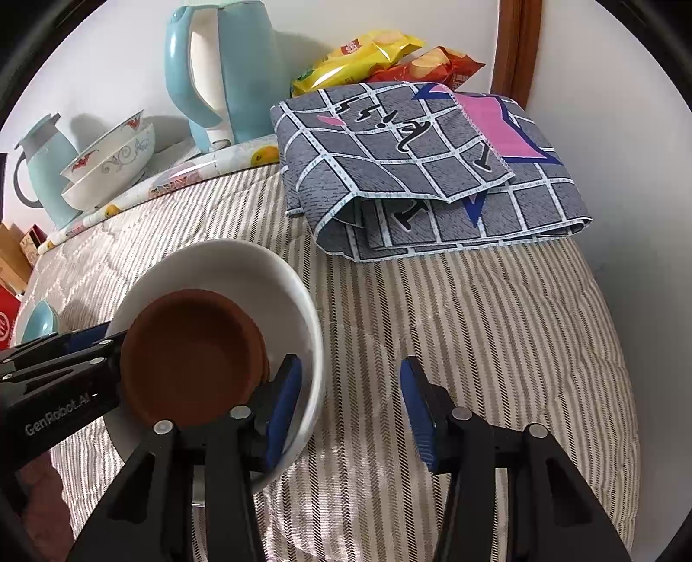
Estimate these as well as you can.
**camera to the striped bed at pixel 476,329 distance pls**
roughly 6.0 in

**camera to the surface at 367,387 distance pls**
roughly 5.5 in

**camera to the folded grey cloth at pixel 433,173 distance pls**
roughly 7.1 in

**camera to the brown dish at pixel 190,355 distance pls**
roughly 4.5 in

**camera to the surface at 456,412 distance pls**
roughly 3.0 in

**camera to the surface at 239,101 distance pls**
roughly 8.6 in

